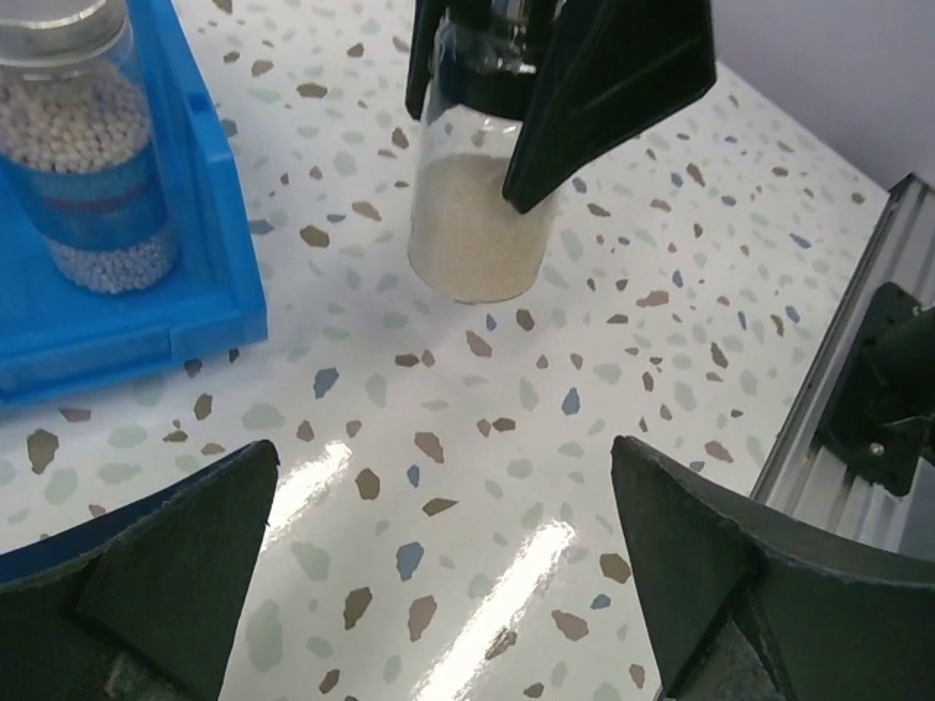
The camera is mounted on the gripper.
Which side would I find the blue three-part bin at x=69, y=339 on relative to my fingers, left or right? left
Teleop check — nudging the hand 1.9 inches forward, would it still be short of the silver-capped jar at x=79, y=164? yes
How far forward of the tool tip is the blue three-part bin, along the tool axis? ~3.0 inches
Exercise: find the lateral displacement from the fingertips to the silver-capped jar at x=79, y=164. left by 5.6 inches
